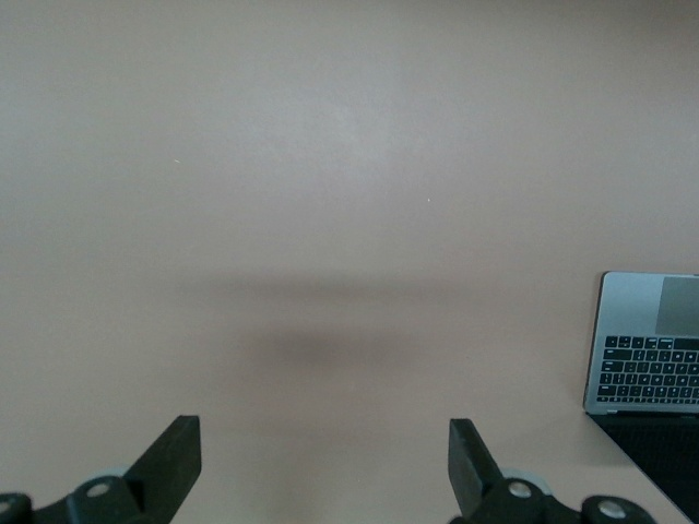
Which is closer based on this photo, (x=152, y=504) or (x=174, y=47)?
(x=152, y=504)

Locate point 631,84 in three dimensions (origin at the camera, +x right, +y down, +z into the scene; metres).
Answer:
(0.361, -0.236, 0.542)

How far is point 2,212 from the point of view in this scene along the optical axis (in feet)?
1.794

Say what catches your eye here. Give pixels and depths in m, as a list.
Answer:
- laptop (647, 345): 0.596 m

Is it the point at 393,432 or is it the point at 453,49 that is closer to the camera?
the point at 453,49

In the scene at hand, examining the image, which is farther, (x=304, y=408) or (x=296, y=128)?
(x=304, y=408)

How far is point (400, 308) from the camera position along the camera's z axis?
582 millimetres

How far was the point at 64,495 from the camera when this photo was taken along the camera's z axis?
0.614m

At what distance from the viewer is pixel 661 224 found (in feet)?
1.882

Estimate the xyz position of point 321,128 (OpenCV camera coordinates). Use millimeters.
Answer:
(-40, -177, 541)

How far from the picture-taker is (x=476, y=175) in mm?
556

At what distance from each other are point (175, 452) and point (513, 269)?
0.529 metres

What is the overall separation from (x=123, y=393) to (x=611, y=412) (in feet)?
2.297

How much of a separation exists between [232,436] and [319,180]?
1.257 feet

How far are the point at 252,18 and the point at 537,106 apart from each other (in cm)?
37.6

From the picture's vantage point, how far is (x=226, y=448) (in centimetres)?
60.9

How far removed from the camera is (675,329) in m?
0.593

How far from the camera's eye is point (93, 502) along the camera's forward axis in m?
0.098
